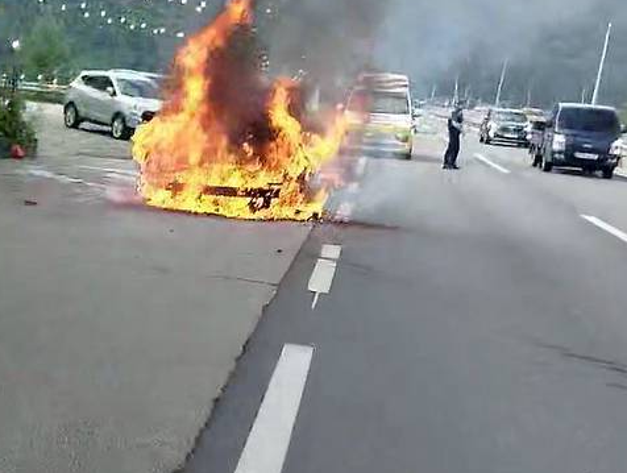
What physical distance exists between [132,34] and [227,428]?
1538 inches

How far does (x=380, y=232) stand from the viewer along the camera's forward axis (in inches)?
449

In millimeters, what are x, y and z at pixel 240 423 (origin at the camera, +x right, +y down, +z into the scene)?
(-328, 837, 4514)

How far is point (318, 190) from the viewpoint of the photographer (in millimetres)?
13242

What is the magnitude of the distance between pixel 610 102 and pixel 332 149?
70.0m

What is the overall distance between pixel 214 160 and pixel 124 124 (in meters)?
15.0

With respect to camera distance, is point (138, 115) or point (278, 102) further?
point (138, 115)

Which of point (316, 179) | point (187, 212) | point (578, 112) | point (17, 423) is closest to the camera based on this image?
point (17, 423)

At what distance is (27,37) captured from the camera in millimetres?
56761

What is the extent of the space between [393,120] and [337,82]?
10412mm

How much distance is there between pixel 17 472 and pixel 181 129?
876 centimetres

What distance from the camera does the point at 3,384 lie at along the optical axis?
15.8ft

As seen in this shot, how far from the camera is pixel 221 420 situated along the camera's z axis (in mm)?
4535

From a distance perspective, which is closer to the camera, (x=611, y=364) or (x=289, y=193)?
(x=611, y=364)

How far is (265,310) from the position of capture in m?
6.87

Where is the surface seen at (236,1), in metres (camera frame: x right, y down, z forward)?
(-1.04, -3.17, 13.45)

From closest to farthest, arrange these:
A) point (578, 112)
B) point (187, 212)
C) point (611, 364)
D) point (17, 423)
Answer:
point (17, 423), point (611, 364), point (187, 212), point (578, 112)

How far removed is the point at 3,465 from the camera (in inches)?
149

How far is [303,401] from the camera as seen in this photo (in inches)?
192

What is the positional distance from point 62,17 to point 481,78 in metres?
23.3

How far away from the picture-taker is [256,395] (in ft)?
16.2

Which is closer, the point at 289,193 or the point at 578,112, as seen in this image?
the point at 289,193

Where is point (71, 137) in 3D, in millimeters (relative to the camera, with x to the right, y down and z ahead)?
(-5997, -2450, 24715)
